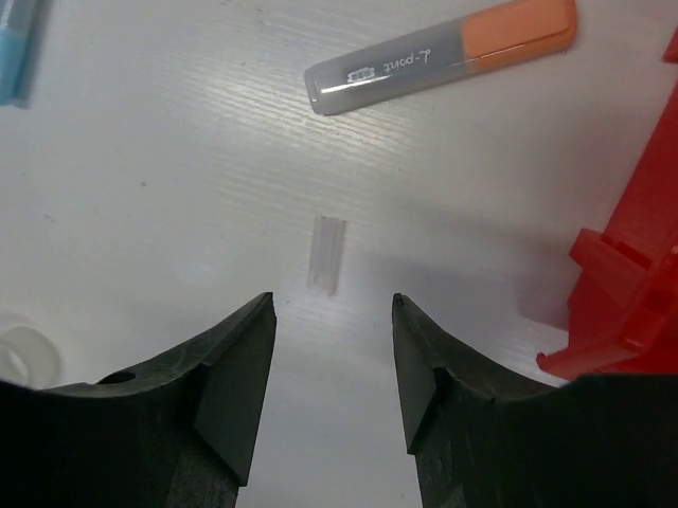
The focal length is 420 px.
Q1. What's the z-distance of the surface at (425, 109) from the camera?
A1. 19.8 cm

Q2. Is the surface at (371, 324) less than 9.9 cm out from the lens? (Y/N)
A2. N

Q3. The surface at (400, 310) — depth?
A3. 12.6 cm

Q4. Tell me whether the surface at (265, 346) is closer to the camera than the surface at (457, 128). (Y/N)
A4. Y

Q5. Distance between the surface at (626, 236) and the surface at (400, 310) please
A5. 10.1 cm

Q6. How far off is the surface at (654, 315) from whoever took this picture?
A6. 12.4 cm

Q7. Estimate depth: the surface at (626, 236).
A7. 15.9 cm

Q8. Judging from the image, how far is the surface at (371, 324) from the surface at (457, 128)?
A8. 11.1 cm

